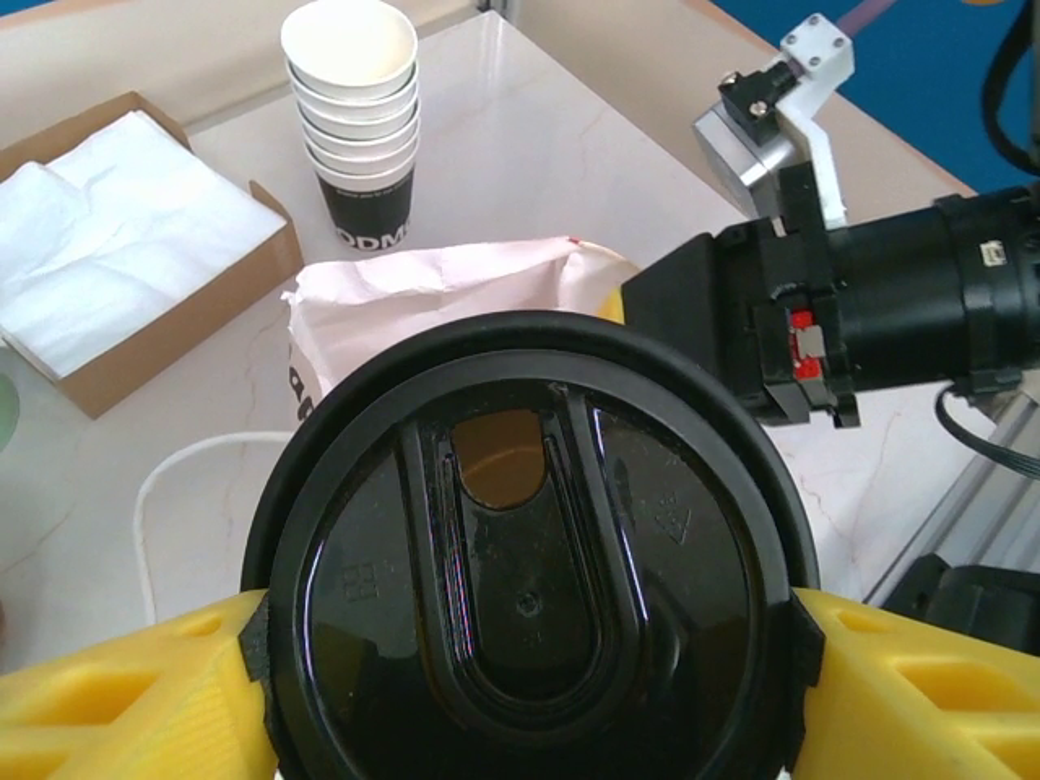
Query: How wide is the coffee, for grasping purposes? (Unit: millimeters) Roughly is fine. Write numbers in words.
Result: thirteen millimetres
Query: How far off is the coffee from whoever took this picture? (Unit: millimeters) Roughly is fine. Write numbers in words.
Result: ninety-six millimetres
